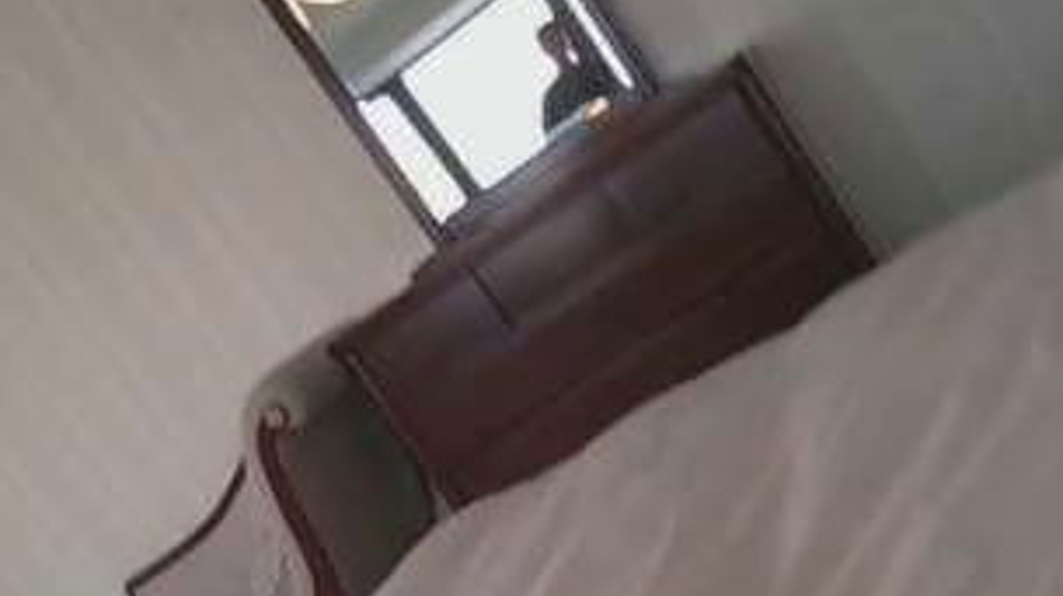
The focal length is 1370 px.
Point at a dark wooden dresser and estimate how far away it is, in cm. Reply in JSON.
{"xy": [660, 245], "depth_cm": 302.9}
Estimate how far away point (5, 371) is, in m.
3.944
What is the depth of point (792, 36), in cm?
330.7
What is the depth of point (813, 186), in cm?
294.1
